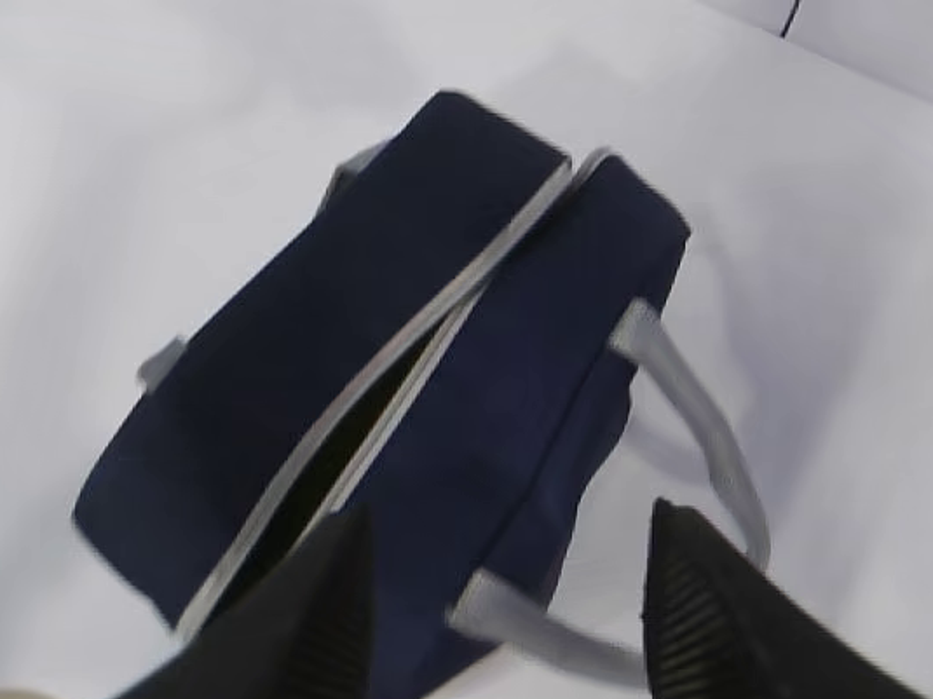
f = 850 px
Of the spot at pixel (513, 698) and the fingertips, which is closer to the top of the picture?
the fingertips
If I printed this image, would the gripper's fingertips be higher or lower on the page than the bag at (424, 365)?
lower
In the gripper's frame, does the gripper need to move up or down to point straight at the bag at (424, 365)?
down
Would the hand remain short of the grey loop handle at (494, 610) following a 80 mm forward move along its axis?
yes
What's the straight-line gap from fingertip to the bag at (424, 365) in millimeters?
about 159 mm
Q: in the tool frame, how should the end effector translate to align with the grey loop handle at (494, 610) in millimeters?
2 mm left, then 102 mm down
